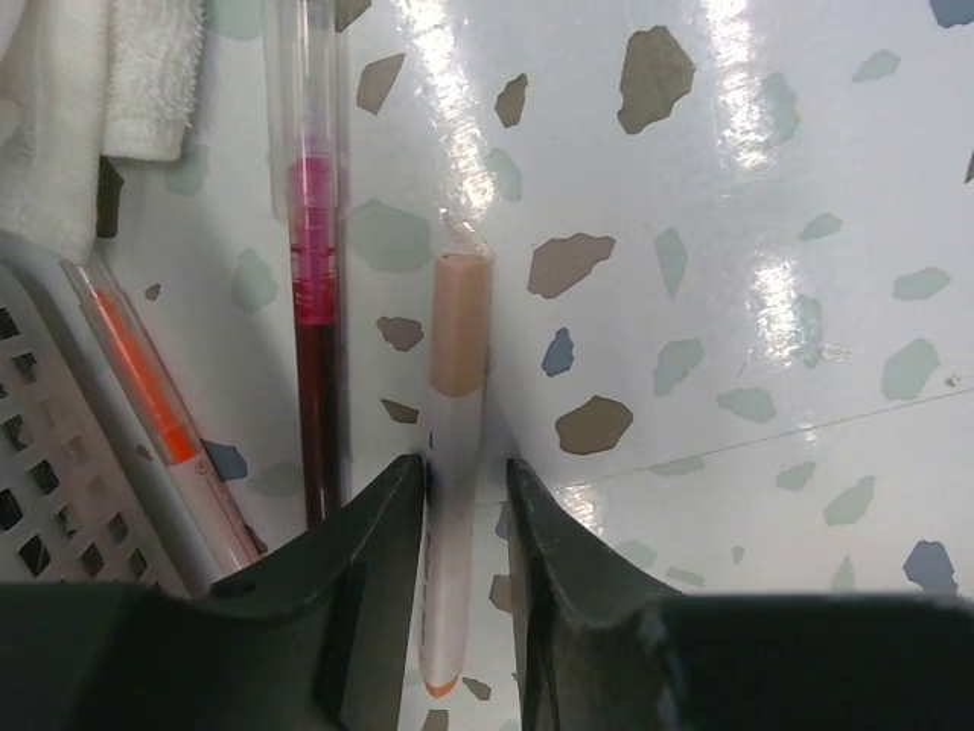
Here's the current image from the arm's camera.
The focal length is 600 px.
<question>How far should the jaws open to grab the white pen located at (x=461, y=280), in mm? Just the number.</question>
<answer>13</answer>
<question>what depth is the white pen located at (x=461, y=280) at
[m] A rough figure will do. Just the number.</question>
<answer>0.13</answer>
